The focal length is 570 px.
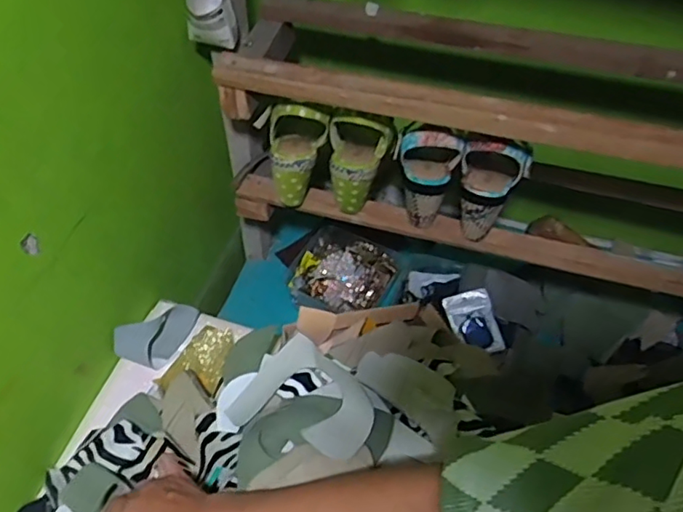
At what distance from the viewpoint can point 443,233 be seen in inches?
31.12

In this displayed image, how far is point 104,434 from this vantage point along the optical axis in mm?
662

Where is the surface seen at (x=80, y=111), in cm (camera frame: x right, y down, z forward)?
(-28.0, -15.5, 60.2)

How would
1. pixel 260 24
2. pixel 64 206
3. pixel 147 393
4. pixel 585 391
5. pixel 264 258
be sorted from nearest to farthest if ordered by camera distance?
pixel 64 206 → pixel 147 393 → pixel 260 24 → pixel 585 391 → pixel 264 258

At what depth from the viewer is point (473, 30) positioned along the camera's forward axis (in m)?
0.754

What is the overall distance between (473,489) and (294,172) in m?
0.473

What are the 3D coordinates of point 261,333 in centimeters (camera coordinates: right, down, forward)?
(-9.8, 9.4, 69.5)

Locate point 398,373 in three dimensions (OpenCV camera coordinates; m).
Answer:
(0.062, 0.128, 0.628)

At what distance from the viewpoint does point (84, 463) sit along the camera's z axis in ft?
2.112

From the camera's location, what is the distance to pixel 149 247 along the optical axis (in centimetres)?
79.3

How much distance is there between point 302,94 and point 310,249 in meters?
0.387

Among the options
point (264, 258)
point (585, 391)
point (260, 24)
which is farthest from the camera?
point (264, 258)

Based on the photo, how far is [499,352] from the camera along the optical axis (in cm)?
88.0

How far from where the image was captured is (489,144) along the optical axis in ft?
2.264

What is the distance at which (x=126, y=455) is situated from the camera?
642mm

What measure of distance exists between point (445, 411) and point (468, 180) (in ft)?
0.929

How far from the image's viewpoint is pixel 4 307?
1.766 feet

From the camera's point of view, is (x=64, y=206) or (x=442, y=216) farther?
(x=442, y=216)

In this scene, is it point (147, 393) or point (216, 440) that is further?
point (147, 393)

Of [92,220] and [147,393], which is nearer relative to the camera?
[92,220]

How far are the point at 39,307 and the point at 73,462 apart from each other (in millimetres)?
196

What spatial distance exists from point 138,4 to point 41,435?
0.497 metres

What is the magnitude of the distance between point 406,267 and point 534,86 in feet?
1.198
